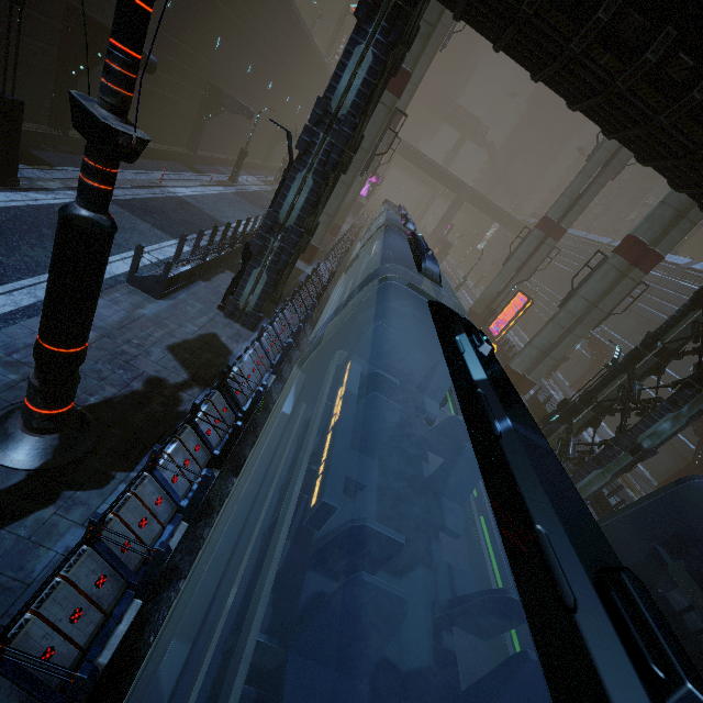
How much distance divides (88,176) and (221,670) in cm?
538

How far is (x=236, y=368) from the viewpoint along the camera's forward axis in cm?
846

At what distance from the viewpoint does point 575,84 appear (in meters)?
8.86

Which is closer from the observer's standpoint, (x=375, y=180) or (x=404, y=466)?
(x=404, y=466)

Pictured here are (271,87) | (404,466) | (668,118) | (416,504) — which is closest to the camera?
(416,504)

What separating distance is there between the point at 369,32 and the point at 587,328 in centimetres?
1872

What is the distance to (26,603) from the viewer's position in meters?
3.38

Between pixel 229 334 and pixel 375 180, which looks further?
pixel 375 180

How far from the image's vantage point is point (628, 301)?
32688mm

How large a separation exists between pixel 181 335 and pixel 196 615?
761 cm

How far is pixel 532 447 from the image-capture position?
2.31m

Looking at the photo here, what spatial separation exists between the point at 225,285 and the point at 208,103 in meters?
20.5

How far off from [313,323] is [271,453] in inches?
426

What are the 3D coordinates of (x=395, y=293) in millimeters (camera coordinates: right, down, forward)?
(802, -1040, 6340)

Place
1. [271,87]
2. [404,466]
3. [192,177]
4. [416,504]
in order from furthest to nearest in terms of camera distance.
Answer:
[271,87], [192,177], [404,466], [416,504]

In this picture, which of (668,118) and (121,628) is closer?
(121,628)

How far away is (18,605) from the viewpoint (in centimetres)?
414

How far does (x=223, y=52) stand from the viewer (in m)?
25.3

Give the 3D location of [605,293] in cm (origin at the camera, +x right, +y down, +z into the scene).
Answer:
(1395, -316, 1928)

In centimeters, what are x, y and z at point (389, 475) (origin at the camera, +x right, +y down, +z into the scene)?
(50, 163, 464)

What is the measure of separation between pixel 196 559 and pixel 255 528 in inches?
134

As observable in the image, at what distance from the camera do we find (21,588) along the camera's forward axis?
14.0 feet

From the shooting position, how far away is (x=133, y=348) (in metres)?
8.23
